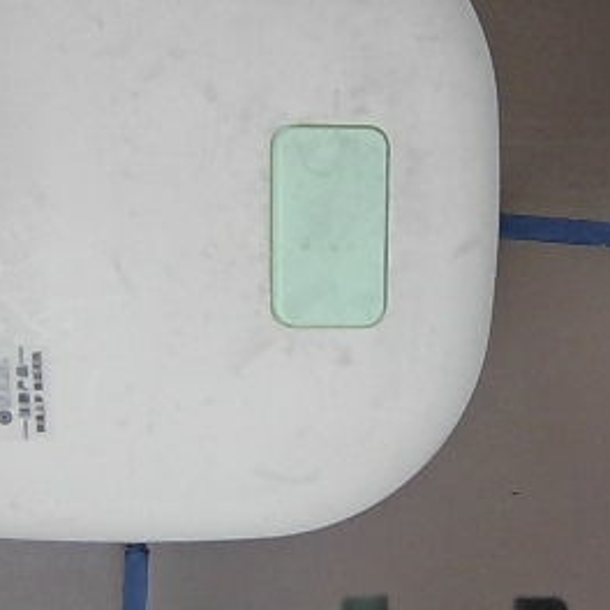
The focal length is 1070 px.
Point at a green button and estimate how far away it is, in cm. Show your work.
Pixel: (331, 172)
Edge pixels: (330, 125), (330, 326)
Size in the image = 326 - 125 = 201 px
Real size ~ 4.5 cm
Distance from the camera = focal length * real size / size in the image = 1070 * 4.5 / 201 = 24.0 cm
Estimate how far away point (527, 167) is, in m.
0.42
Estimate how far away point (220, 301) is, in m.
0.24
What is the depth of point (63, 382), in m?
0.24
